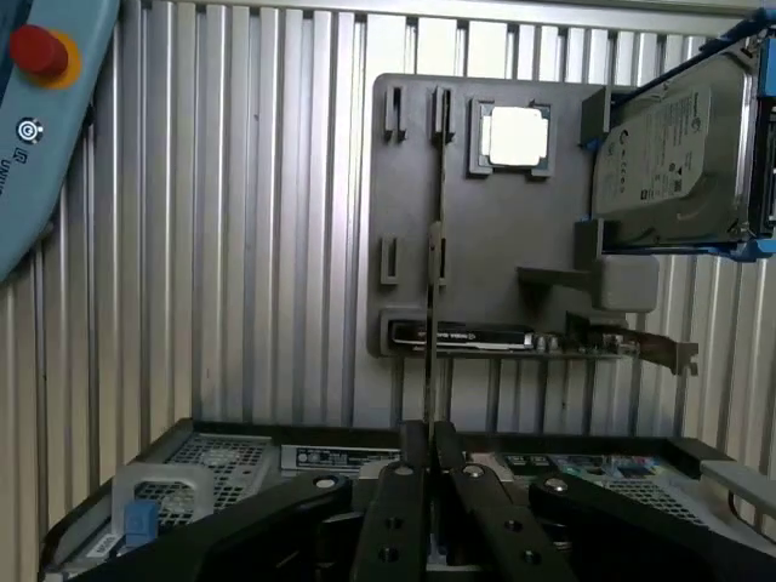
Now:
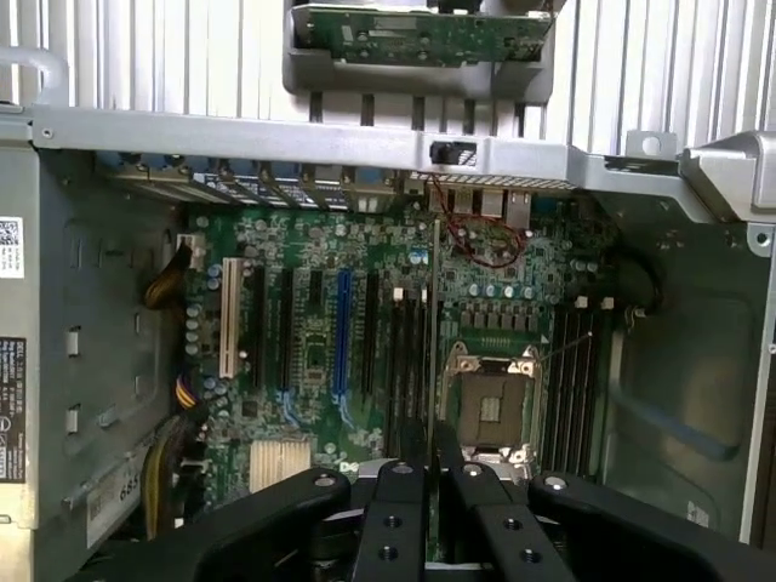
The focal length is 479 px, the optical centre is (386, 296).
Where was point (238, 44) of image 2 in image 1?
[325, 315]
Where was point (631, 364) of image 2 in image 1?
out of view
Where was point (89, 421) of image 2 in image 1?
out of view
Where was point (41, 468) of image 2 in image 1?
out of view
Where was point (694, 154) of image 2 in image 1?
out of view
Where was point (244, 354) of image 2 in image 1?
out of view
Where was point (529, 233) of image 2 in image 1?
hidden
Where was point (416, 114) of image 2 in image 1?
[493, 375]
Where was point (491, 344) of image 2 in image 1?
out of view
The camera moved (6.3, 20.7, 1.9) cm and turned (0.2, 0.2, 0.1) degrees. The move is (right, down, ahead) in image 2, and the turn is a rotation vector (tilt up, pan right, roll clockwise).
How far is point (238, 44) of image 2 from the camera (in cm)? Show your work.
Match in image 1: (325, 315)
Lens distortion: small
Without the rotation = (325, 315) rotated by (-0.2, -0.2, -0.1) degrees = (323, 317)
Shift in y = 317 - 44 = 273 px
Pixels from centre = 317 - 296 = 21 px
Depth = (focal length * move down - pixels from centre * move ahead) / shift = (479 * 20.7 - 21 * 1.9) / 273 = (9915.3 - 39.9) / 273 = 9875.4 / 273 = 36.2 cm
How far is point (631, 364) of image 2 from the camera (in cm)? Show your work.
Match in image 1: out of view, so can't triangulate
Depth by eye: about 35.0 cm
